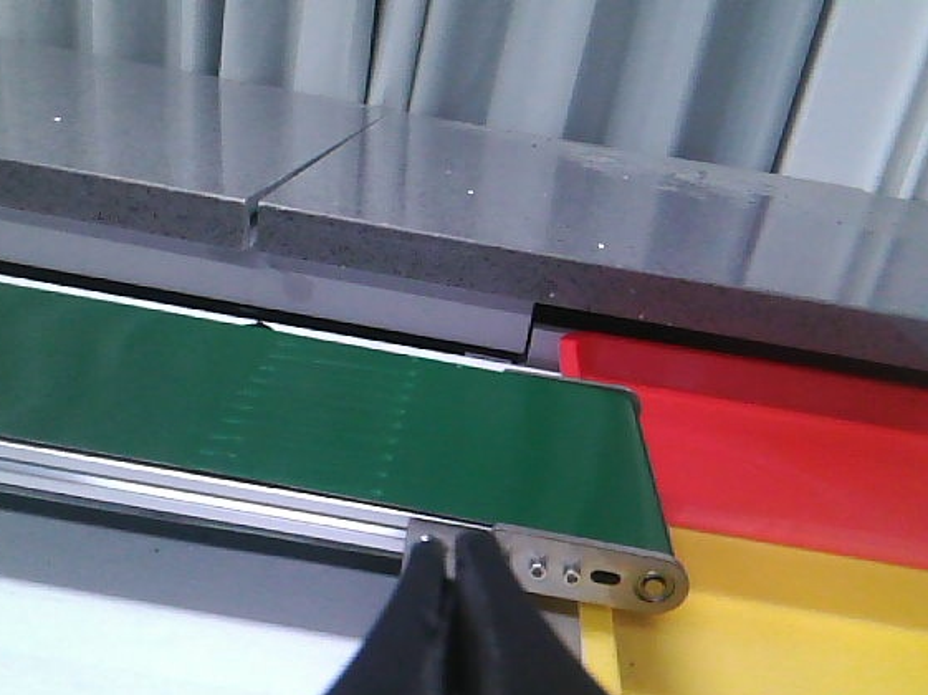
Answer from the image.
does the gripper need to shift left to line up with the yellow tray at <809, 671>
no
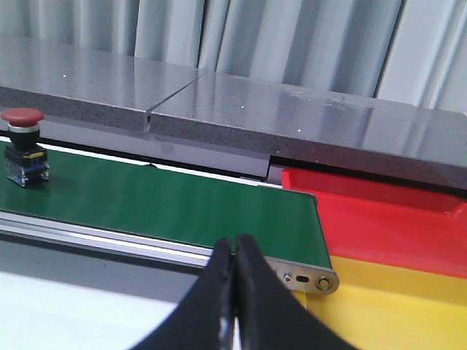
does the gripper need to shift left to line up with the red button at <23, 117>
yes
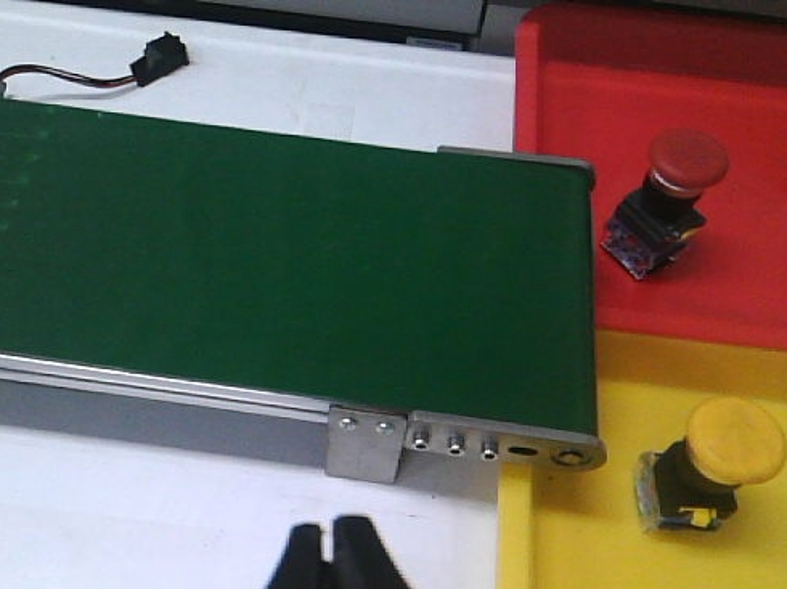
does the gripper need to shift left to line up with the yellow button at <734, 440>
no
